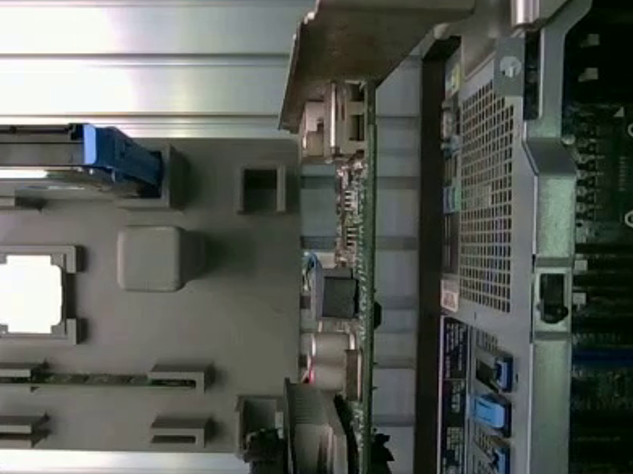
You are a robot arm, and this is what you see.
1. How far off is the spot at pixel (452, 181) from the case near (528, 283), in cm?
13.8 cm
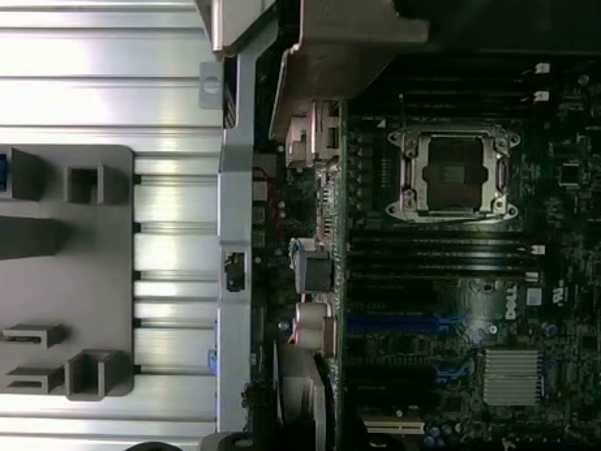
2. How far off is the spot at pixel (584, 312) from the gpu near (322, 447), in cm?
36.8 cm
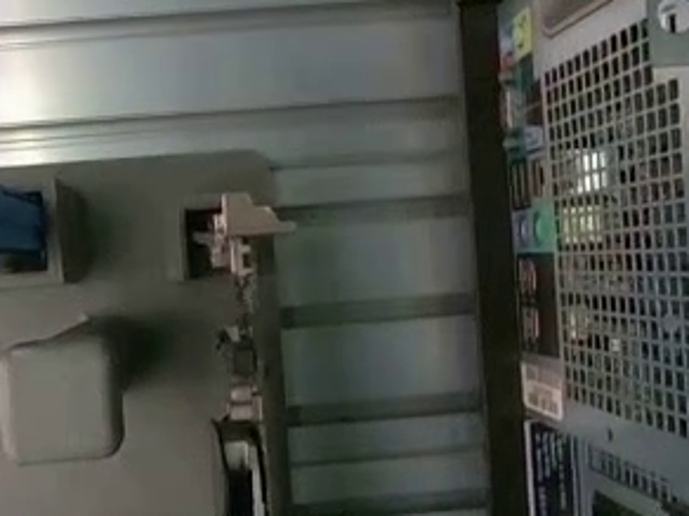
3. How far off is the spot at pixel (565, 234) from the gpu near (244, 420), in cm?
12.3 cm
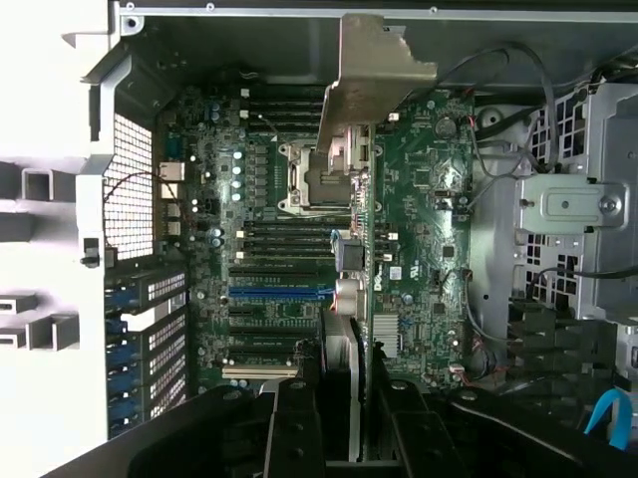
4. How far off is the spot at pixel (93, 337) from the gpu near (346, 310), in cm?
19.1 cm
